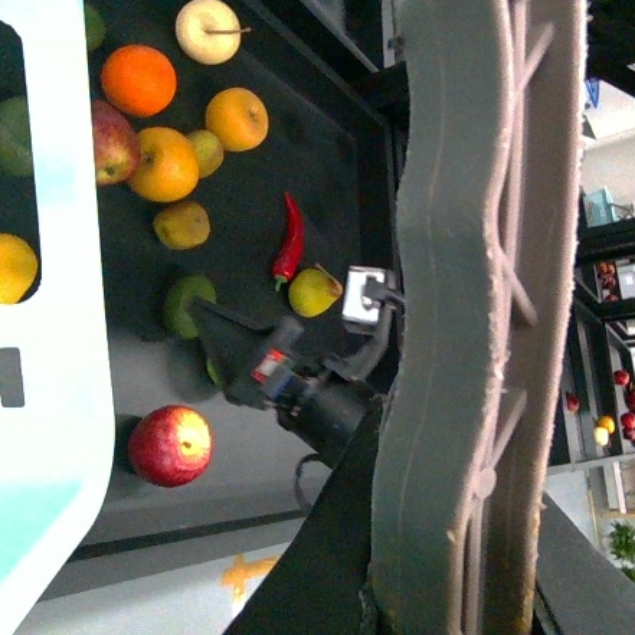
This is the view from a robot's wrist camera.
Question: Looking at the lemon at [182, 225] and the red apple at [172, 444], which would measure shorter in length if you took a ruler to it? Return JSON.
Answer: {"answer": "lemon"}

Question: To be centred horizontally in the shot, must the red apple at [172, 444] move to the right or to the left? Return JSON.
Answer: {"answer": "right"}

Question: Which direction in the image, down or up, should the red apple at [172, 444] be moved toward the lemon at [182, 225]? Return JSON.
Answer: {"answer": "up"}

